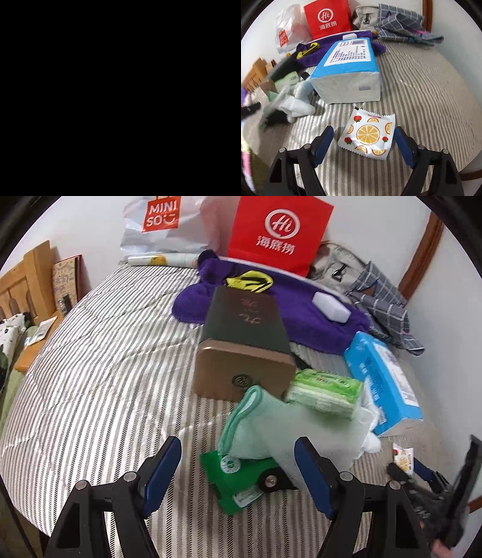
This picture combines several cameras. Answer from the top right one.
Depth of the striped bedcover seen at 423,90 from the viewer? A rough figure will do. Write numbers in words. Fifteen centimetres.
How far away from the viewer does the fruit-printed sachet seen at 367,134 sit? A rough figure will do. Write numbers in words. Eleven centimetres.
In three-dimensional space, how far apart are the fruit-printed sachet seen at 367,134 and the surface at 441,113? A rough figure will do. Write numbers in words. Thirteen centimetres.
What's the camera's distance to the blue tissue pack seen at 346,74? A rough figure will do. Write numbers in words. Ten centimetres.
